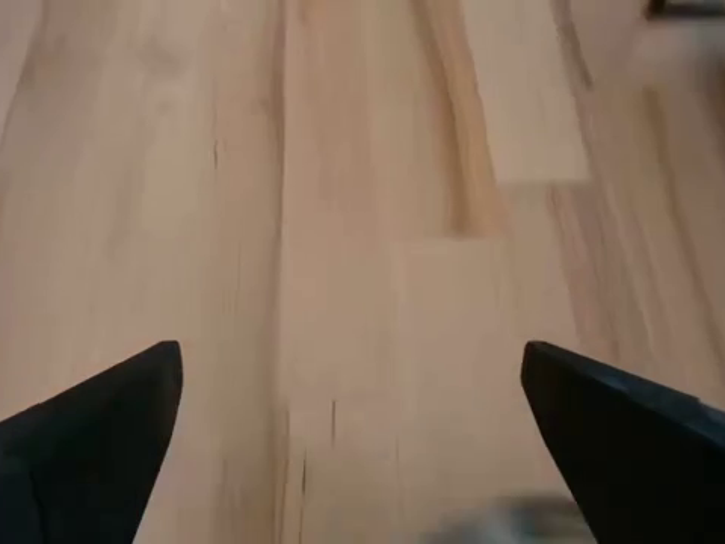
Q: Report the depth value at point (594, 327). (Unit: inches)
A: 7.7 in.
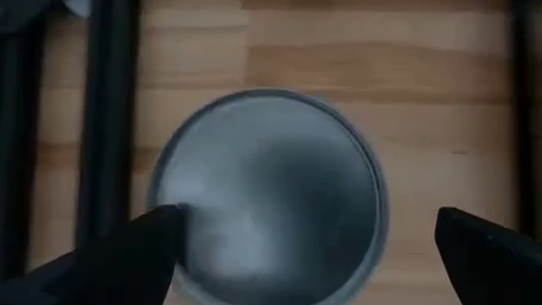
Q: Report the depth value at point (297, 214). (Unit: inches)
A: 4.5 in.
